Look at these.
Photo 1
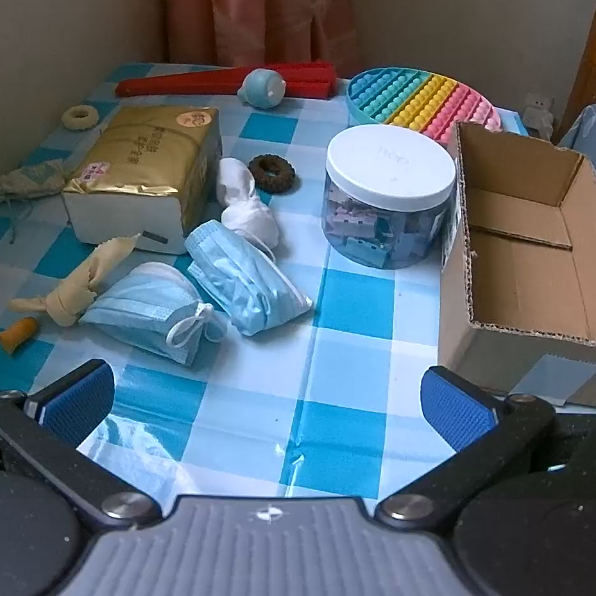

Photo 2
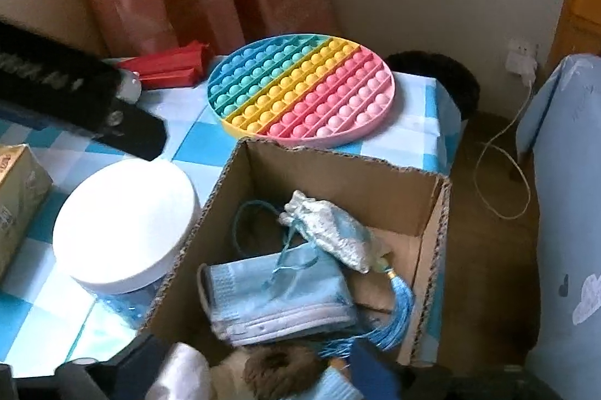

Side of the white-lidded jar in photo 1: right.
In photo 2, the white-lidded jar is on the left.
